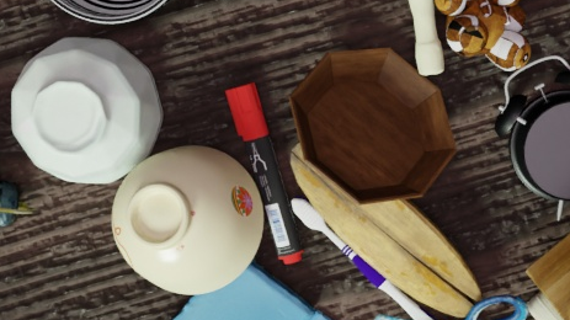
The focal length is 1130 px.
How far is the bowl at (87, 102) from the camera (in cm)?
86.2
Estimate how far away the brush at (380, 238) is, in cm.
89.2
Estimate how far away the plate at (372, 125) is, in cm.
86.0
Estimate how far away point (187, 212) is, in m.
0.82
